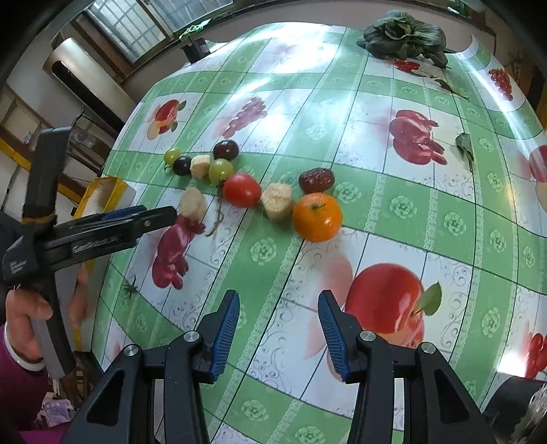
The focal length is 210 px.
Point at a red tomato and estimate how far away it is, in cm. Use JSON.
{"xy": [242, 190], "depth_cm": 17.3}
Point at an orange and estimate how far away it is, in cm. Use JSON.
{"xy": [318, 213], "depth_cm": 13.7}
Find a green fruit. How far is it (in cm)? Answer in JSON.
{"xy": [221, 168], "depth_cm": 19.6}
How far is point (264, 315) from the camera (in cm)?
15.5
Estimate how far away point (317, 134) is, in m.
0.20
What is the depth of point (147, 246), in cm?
22.7
